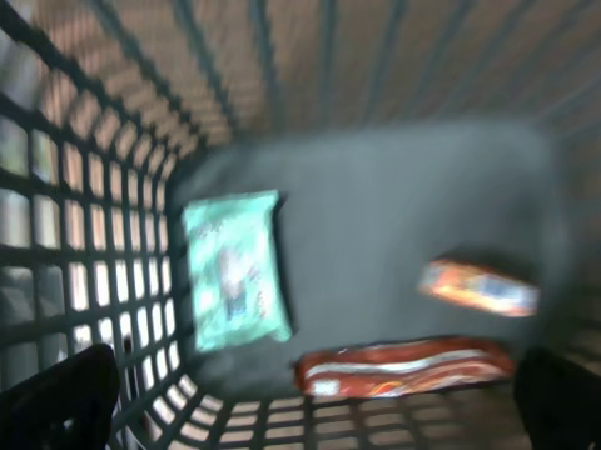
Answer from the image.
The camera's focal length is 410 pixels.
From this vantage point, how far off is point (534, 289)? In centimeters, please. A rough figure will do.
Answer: around 37 centimeters
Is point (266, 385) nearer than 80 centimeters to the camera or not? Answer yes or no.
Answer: yes
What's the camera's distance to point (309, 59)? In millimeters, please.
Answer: around 233 millimeters
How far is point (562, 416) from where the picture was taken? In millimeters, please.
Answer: around 76 millimeters
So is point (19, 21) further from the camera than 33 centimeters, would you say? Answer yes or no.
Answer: no
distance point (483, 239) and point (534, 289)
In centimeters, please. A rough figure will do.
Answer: around 7 centimeters
